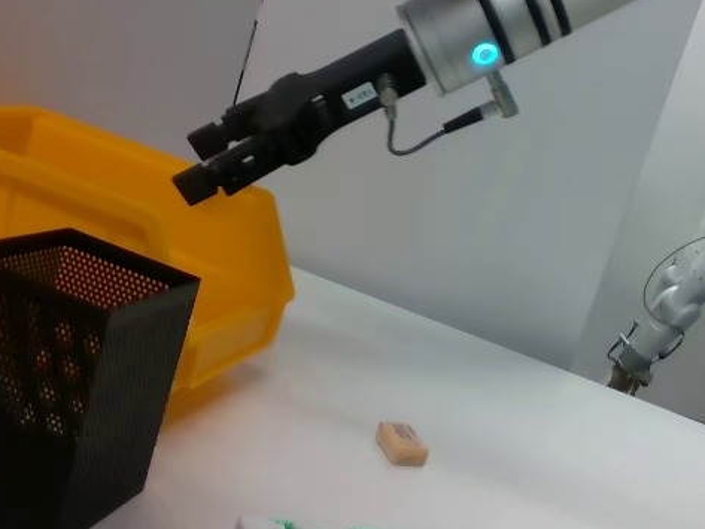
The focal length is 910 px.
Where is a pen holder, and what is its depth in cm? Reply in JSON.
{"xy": [87, 318], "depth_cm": 35.2}
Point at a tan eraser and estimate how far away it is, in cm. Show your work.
Location: (397, 438)
Opposite edges: (379, 444), (422, 444)
Apparent span = 422 - 379 = 43 px
True span ≈ 2.7 cm
Distance = focal length · true span / apparent span = 910 · 2.7 / 43 = 57.1 cm
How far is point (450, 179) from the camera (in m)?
0.893
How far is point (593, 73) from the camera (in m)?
0.856
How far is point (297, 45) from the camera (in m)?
0.897
